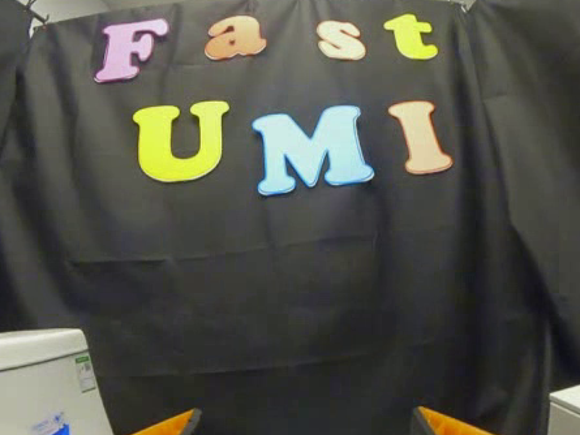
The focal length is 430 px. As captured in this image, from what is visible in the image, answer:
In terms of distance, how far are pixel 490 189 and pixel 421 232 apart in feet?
0.954

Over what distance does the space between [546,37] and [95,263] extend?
5.529 feet

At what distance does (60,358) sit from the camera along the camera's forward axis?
0.540 meters

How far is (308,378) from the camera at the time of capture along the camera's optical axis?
1178 mm

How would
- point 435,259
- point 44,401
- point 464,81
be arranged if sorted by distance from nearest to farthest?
point 44,401 → point 435,259 → point 464,81

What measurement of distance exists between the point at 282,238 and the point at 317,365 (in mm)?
461

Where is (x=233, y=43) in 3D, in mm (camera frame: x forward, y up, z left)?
(1697, 861, 251)

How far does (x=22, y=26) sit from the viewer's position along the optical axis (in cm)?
157.4

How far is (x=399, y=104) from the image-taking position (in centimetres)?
152.9

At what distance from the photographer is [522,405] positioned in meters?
1.041

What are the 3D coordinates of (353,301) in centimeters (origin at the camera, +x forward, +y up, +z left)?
(126.7, -29.3, -19.3)

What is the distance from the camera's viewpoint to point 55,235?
50.98 inches

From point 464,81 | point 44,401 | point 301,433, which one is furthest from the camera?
point 464,81

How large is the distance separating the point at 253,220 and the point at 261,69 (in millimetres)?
738

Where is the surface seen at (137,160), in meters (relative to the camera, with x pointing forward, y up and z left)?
(1.436, 0.233, 0.540)

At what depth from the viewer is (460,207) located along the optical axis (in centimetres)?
136.9

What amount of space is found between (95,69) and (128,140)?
46.8 cm

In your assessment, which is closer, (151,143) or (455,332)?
(455,332)

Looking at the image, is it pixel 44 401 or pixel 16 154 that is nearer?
pixel 44 401

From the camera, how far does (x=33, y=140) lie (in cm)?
138.2

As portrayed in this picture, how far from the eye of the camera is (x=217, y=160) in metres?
1.451

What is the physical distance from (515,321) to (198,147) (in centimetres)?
125.3

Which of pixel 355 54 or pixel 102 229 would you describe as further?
pixel 355 54
